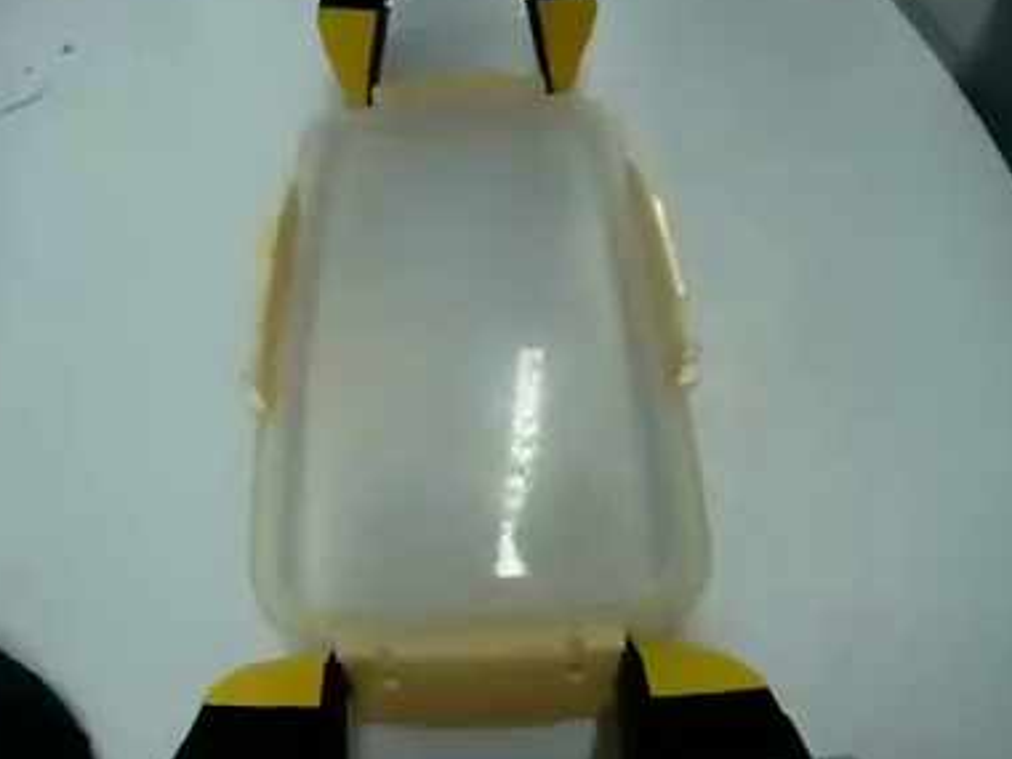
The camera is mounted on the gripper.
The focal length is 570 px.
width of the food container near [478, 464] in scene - 4.8 inches.
